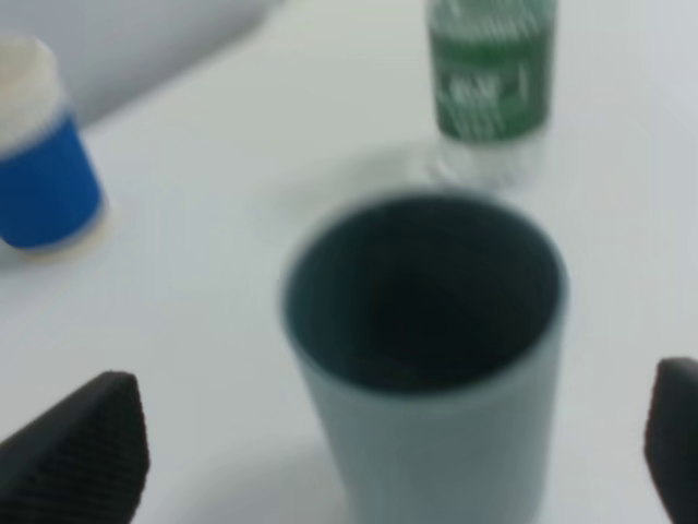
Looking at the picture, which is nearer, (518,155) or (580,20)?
(518,155)

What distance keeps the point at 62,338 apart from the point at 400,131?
8.74 inches

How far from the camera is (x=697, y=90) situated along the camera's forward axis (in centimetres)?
39.2

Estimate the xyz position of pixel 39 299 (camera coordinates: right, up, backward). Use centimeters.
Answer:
(-14.9, -2.0, -32.3)

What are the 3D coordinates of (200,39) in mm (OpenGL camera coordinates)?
(-116, 170, -522)

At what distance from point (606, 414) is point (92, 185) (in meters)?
0.280

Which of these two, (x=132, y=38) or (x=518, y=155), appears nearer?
(x=518, y=155)

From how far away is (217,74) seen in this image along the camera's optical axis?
0.522 metres

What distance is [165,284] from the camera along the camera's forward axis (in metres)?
0.318

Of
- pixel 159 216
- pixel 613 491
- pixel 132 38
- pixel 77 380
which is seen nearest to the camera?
pixel 613 491

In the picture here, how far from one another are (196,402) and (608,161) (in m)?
0.240

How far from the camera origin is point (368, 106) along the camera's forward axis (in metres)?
0.438

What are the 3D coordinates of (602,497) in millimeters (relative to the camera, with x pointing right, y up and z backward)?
(80, -75, -210)

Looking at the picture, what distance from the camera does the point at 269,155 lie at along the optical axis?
1.333ft

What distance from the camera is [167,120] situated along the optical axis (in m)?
0.470

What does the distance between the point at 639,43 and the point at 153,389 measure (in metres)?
0.381

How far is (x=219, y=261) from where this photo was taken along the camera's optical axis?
1.074ft

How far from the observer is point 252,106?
0.465 meters

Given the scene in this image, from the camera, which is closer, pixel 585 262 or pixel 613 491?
pixel 613 491

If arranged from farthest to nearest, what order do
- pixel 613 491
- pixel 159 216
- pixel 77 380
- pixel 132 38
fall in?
1. pixel 132 38
2. pixel 159 216
3. pixel 77 380
4. pixel 613 491

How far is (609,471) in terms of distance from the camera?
8.53 inches

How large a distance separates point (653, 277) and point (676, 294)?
0.012 meters

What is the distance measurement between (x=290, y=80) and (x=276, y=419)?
312 millimetres
